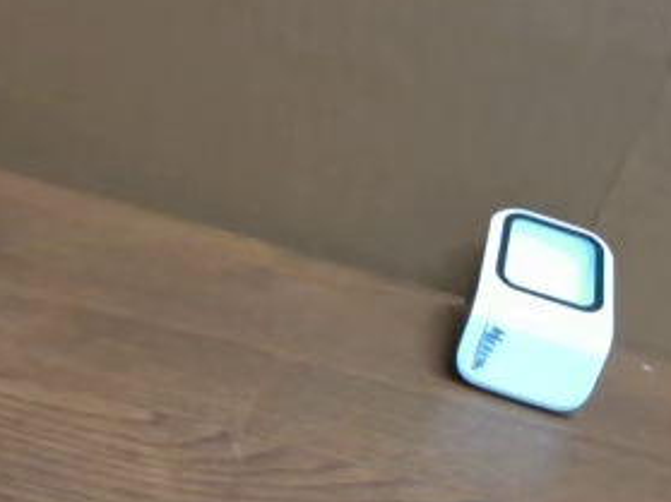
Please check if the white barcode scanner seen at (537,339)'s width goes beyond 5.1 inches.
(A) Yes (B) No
B
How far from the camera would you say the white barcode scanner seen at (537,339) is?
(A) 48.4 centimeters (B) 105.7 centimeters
A
